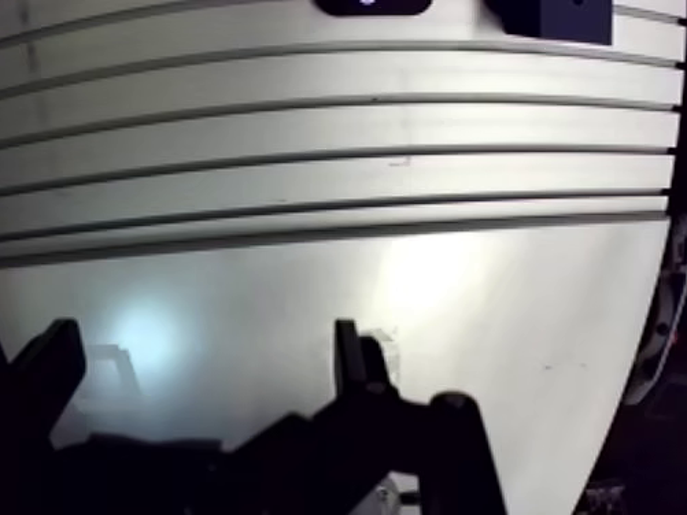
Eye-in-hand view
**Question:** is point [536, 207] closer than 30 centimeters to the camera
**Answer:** nope

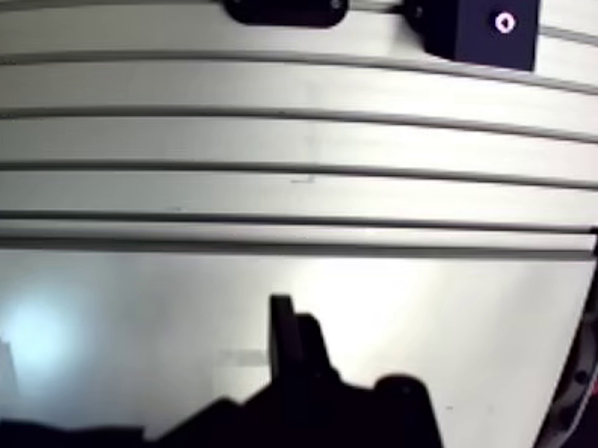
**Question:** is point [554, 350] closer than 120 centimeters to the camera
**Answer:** yep

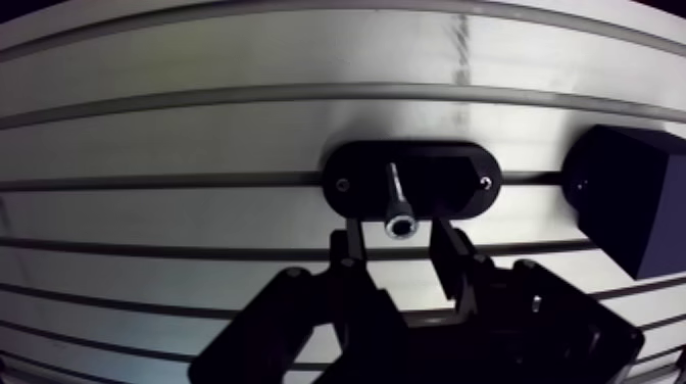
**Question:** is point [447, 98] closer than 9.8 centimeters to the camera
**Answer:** nope

